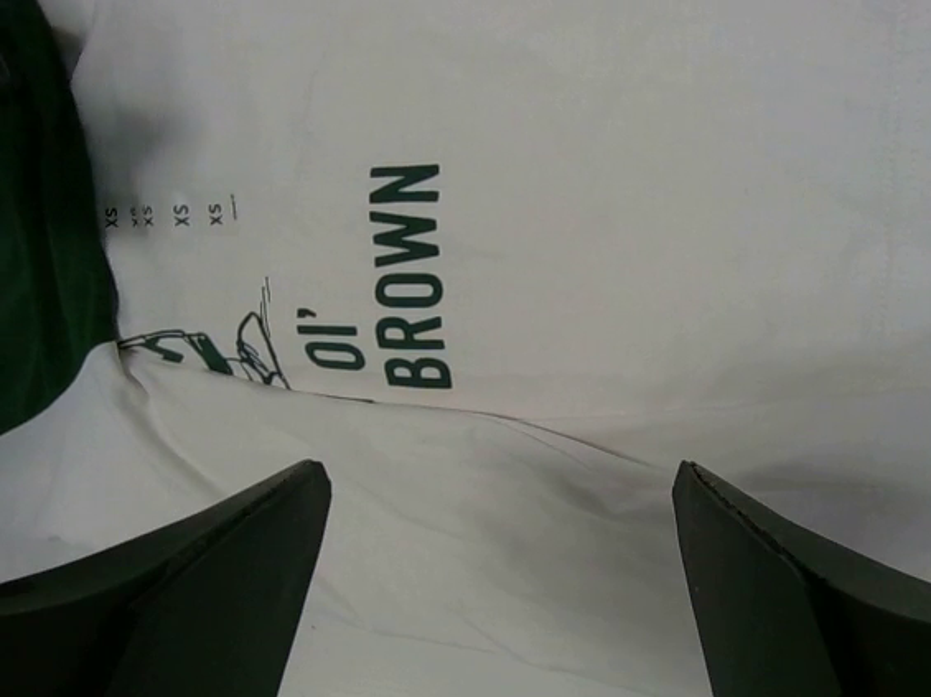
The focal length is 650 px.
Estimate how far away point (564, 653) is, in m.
0.273
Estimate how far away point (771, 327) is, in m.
0.214
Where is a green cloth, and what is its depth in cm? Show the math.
Location: (56, 295)
Opposite edges: (58, 50), (58, 394)
Span in the image = 394 − 50 = 344 px
Physical span ≈ 16.9 cm
Depth = focal length × physical span ÷ span in the image = 650 × 16.9 ÷ 344 = 31.9 cm
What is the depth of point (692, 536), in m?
0.136
